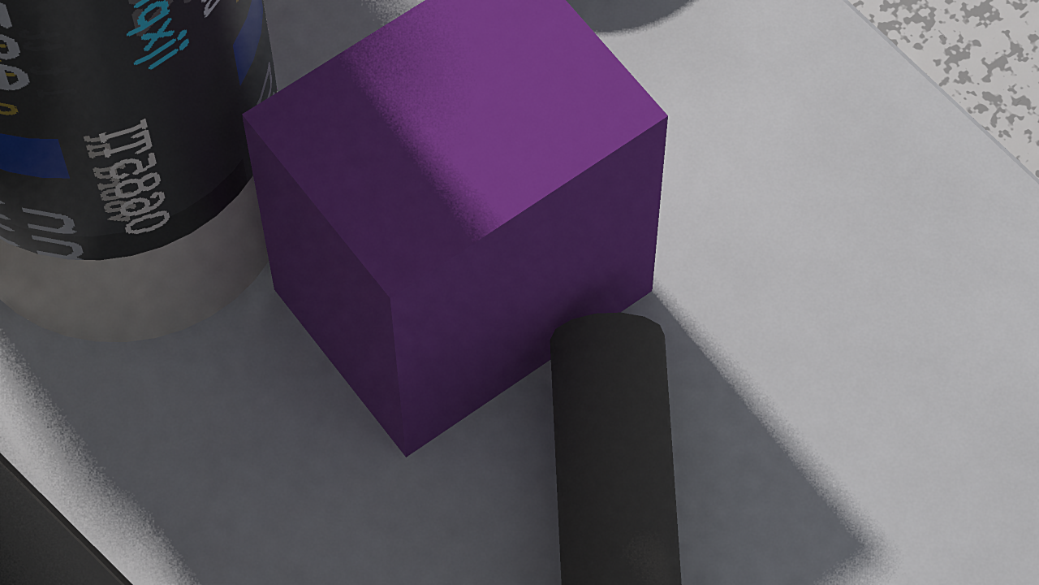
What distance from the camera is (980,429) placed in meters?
0.601

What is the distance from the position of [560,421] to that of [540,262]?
0.127 ft

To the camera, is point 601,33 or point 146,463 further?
point 601,33

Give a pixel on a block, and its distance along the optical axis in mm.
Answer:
[457,201], 538 mm

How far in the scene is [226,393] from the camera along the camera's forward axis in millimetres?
605

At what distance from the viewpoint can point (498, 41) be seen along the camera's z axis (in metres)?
0.554

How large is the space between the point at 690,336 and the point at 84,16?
176 millimetres

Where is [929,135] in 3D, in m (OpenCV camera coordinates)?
(0.095, -0.036, 0.634)

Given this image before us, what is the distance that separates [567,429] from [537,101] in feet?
0.243

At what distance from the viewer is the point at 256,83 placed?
1.848 ft

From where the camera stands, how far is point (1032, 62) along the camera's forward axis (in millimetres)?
1467

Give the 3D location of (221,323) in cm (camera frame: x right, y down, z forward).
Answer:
(-6.7, 0.7, 61.3)

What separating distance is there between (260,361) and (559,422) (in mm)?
72

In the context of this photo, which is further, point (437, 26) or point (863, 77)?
point (863, 77)

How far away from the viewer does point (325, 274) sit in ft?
1.850

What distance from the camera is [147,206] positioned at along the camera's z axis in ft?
1.837

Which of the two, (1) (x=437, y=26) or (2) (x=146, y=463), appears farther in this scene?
(2) (x=146, y=463)

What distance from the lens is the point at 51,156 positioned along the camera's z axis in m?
0.536
